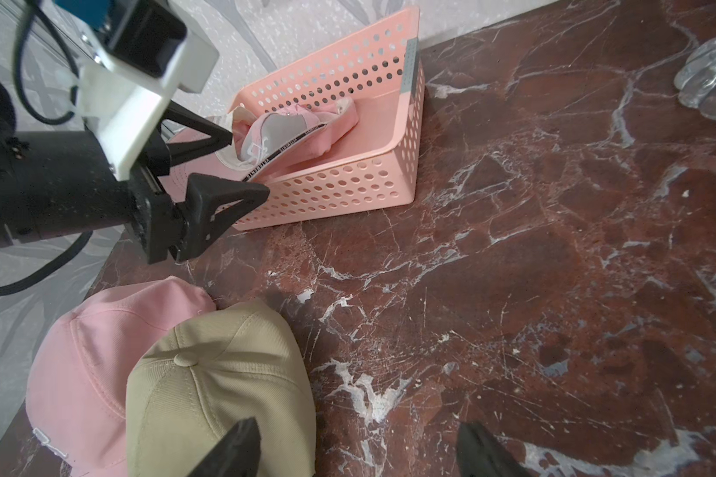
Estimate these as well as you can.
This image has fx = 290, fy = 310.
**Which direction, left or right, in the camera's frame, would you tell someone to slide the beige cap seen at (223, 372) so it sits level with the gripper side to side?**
right

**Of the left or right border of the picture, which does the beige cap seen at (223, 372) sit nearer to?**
left

